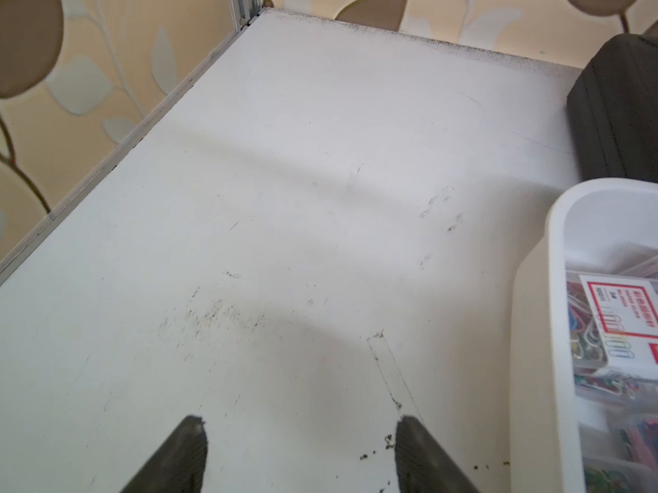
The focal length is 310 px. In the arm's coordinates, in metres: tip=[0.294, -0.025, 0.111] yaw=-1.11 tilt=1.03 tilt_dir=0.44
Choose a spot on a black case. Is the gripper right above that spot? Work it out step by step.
Black case: pixel (655, 98)
Where the gripper would land: (299, 449)
Error right in the picture ≈ 0.266 m
Error up in the picture ≈ 0.208 m
Picture right, in the arm's axes = (cos(yaw), sin(yaw)) = (cos(-1.11), sin(-1.11)) = (0.445, -0.896)
Picture up, in the arm's axes = (-sin(yaw), cos(yaw)) = (0.896, 0.445)
Move = error right × picture right + error up × picture up = 0.266 × (0.445, -0.896) + 0.208 × (0.896, 0.445) = (0.305, -0.146) m
Goal = tip + move = (0.294, -0.025) + (0.305, -0.146) = (0.599, -0.171) m
Length of the move = √(0.305² + (-0.146)²) = 0.338 m
Lined up (within 0.02 m)? 0.338 ≥ 0.02, so no
